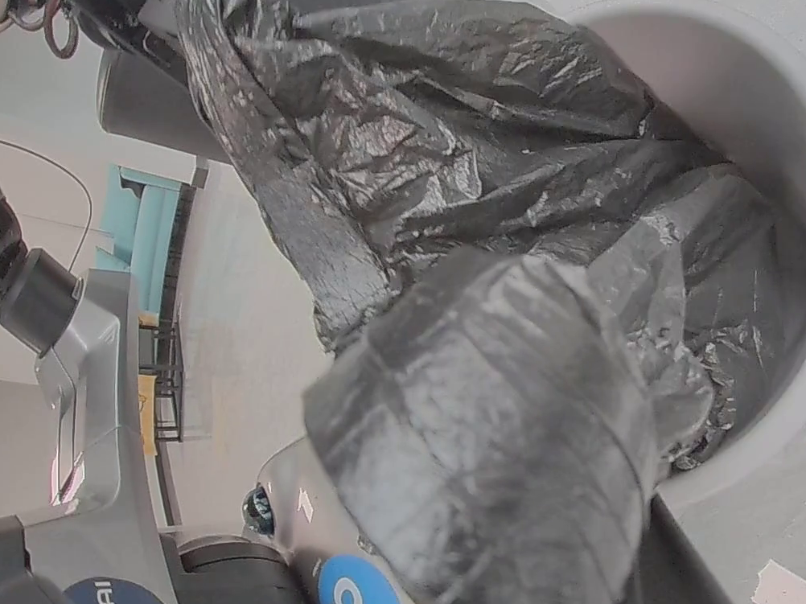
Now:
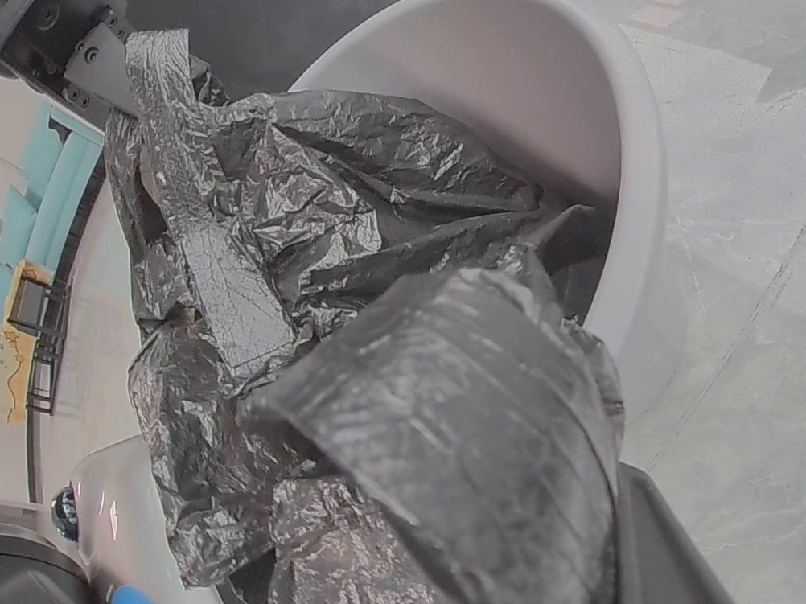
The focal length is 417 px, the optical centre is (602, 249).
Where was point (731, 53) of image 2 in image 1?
out of view
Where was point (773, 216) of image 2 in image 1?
out of view
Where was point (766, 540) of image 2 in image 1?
out of view
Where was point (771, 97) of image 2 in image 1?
out of view
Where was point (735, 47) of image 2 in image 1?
out of view
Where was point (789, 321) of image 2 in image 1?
out of view
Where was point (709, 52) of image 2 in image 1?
out of view
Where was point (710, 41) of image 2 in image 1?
out of view
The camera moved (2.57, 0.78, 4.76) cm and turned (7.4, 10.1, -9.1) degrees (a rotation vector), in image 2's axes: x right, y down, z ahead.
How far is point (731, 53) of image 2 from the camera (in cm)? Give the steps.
Same point in image 1: out of view, so can't triangulate
Depth by eye ≈ 40.1 cm
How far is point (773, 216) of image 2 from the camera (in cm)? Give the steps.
Same point in image 1: out of view, so can't triangulate
Depth by eye ≈ 33.3 cm
